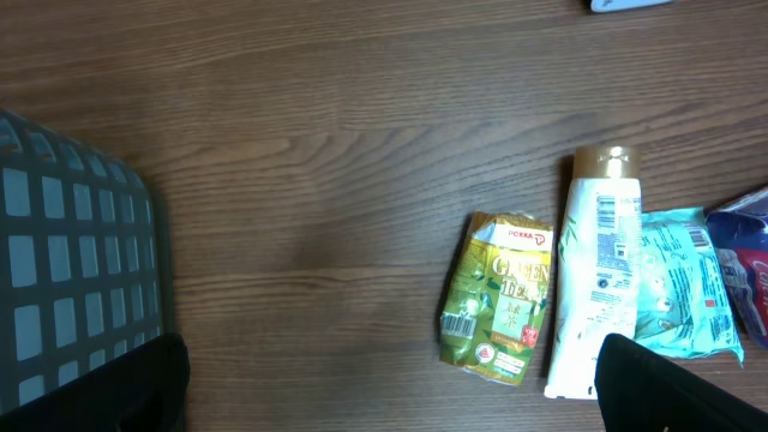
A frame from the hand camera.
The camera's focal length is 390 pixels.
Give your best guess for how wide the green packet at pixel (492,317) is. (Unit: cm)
7.5 cm
